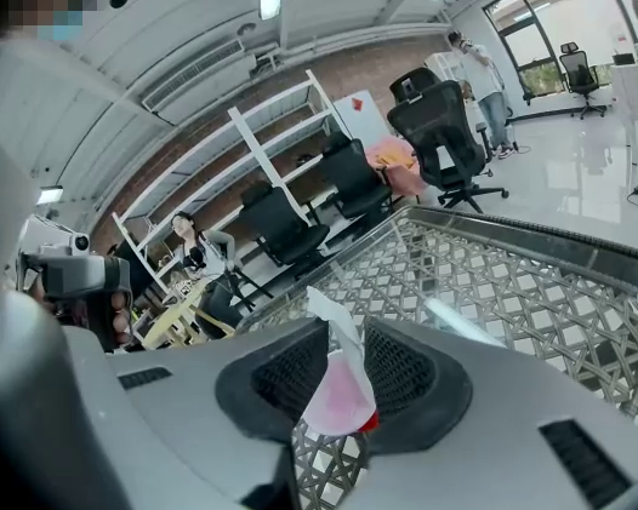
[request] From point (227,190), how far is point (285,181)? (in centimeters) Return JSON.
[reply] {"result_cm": 104.4}
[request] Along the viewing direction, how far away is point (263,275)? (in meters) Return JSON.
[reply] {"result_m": 2.388}
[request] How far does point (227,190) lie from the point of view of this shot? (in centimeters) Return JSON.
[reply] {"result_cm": 245.0}
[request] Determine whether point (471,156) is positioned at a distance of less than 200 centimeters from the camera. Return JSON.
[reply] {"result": true}
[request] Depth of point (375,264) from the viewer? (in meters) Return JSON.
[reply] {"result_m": 0.408}
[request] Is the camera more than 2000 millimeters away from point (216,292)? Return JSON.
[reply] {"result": false}
